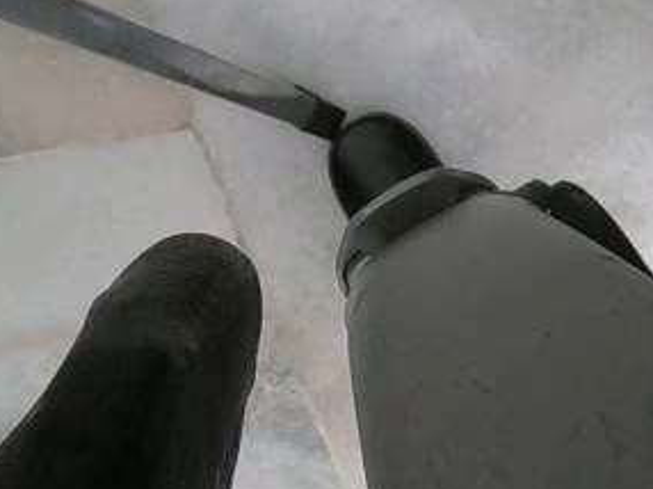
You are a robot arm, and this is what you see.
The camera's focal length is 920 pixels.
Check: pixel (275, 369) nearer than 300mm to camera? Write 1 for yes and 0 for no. 0
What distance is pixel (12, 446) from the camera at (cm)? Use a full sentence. The range from the camera to pixel (12, 446) is 6.8cm.
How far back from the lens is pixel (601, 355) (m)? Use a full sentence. Seen from the camera, pixel (601, 355) lies at a depth of 0.116m.
